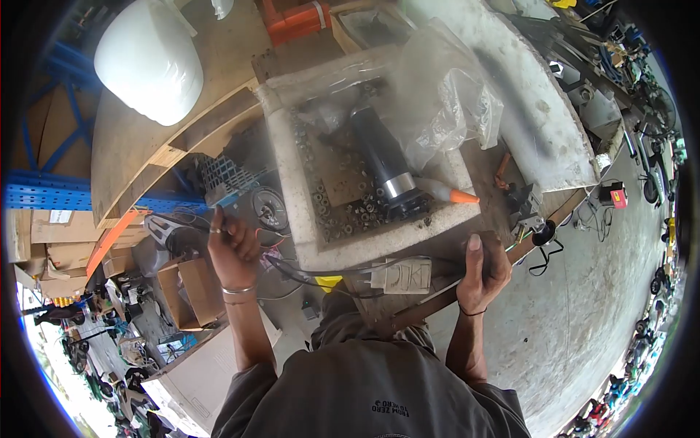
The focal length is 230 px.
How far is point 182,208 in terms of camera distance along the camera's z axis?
1120 millimetres

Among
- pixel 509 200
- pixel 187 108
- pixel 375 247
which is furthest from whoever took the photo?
pixel 187 108

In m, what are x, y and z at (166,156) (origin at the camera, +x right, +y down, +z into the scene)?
(-0.497, -0.164, 0.437)

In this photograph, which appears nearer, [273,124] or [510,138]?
[273,124]

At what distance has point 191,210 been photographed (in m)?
1.198

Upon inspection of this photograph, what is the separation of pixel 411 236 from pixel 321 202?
0.394 feet

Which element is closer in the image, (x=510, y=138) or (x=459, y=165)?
(x=459, y=165)

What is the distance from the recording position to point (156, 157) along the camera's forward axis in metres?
0.409

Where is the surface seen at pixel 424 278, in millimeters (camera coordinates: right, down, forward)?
(97, 81, 278)

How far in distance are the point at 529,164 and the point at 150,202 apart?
4.777 ft

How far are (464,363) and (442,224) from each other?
305 millimetres

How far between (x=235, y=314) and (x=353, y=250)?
9.62 inches

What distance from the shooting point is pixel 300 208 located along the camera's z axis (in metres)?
0.221

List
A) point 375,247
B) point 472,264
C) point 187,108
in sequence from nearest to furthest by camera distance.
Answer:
point 375,247 < point 472,264 < point 187,108

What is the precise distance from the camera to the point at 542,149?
22.5 cm

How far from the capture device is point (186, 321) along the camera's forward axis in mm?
1235

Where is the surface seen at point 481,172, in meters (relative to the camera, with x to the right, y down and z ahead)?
(0.206, -0.070, 0.306)

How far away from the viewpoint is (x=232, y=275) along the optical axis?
29.5 cm

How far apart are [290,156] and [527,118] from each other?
32.5cm

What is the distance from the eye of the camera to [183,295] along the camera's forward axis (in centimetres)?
121.6

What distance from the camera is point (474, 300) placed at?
9.71 inches

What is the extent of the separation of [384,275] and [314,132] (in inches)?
8.10
